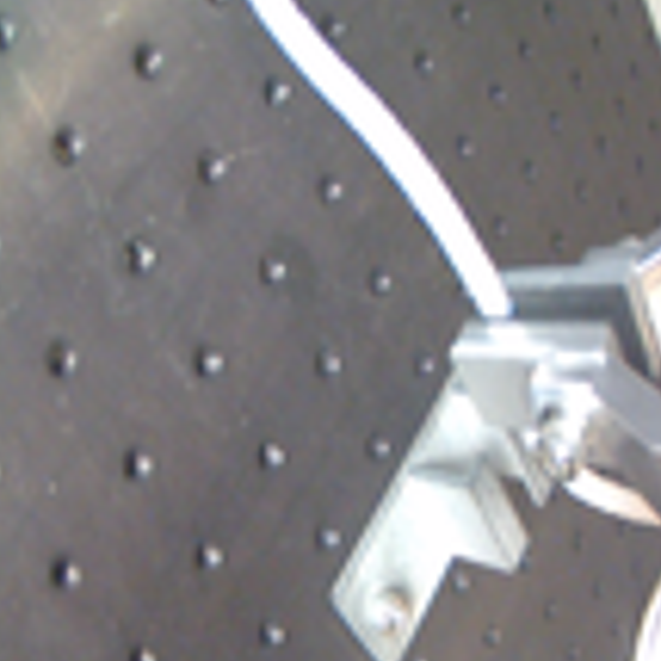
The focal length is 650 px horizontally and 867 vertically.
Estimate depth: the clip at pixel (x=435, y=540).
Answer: Somewhere near 188 millimeters.
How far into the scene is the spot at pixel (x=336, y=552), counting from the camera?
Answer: The depth is 171 millimeters.
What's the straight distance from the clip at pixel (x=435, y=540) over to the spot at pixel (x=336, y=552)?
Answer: Approximately 34 millimeters.
